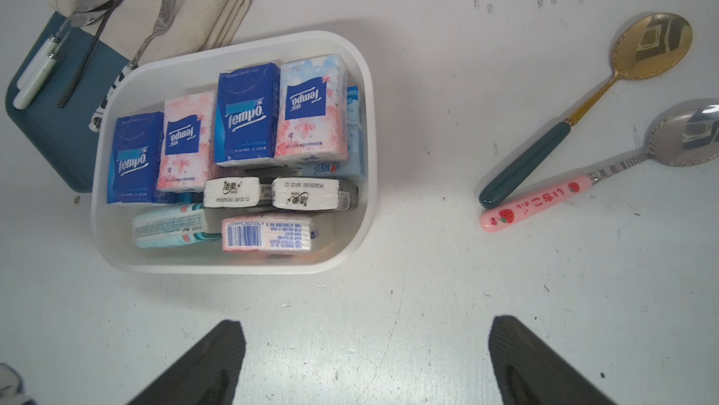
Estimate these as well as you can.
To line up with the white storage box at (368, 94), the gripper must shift right.
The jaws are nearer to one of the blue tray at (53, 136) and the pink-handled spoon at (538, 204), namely the pink-handled spoon.
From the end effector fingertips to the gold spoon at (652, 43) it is 288 mm.
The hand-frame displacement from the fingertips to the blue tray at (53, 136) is 367 mm left, 30 mm down and 254 mm forward.
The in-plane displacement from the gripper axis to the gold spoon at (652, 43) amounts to 225 mm right and 76 mm up.
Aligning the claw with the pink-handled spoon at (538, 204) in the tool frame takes 142 mm right and 27 mm down.
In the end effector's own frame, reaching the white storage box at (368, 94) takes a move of 12 mm right, 46 mm up and 129 mm forward.
